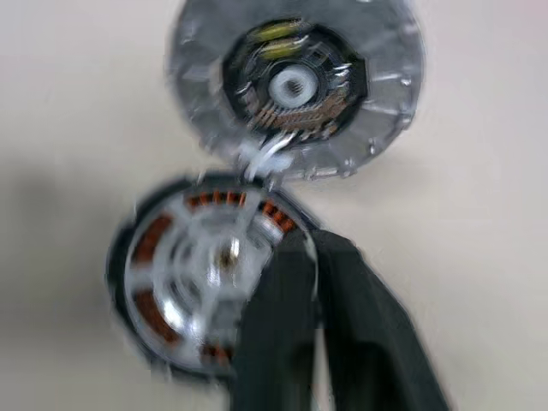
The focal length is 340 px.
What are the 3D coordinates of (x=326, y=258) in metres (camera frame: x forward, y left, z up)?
(0.077, -0.012, -0.012)

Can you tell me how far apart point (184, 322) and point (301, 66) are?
0.106 metres

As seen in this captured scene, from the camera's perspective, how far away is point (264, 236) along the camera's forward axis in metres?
0.135

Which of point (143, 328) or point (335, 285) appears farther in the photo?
point (143, 328)

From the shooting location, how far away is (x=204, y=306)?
127 millimetres

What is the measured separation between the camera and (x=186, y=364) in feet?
0.386

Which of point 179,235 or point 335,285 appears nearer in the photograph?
point 335,285

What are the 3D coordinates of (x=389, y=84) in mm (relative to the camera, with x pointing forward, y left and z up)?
(126, -43, 45)

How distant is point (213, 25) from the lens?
11.6cm

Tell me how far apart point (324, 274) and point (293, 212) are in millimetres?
69

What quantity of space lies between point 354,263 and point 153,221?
0.086m

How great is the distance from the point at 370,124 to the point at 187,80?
75 mm

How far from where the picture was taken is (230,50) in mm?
125

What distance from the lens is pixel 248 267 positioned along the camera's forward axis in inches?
5.02

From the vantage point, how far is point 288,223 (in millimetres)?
140

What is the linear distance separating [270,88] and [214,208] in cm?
5.4

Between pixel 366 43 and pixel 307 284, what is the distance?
3.51 inches

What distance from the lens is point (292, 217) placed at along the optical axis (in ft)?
0.467

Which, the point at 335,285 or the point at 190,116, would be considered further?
the point at 190,116

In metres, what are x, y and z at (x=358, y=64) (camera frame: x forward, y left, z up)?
(0.123, -0.031, 0.052)

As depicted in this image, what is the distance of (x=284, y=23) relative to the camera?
11.6 centimetres
